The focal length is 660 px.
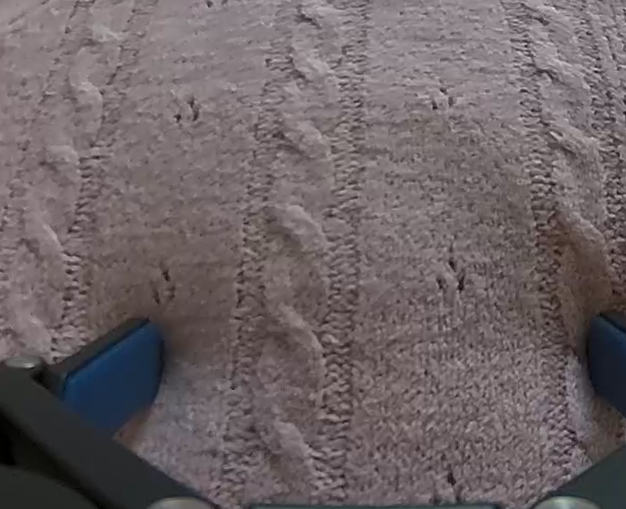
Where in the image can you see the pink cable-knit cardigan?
[365,115]

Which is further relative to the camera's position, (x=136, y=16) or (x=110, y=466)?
(x=136, y=16)

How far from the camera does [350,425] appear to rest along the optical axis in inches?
5.22

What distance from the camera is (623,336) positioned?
0.384 feet

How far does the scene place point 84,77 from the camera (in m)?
0.19

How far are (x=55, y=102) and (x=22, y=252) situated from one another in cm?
5.1

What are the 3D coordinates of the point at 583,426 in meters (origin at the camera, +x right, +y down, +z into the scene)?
(0.054, 0.037, 0.124)

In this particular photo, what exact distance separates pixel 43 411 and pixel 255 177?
9.3 cm

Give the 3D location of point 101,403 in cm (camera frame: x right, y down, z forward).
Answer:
(-3.8, 2.7, 11.2)

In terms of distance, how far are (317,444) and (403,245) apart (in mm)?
48

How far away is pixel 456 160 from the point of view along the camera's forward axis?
15.7 centimetres

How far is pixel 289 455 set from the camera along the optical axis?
131 millimetres

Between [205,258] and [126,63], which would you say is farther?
[126,63]

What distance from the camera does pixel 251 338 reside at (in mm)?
144

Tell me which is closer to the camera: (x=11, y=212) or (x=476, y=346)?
(x=476, y=346)

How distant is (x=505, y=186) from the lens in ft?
0.50

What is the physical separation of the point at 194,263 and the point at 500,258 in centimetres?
7.0

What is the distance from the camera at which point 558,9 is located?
183 mm
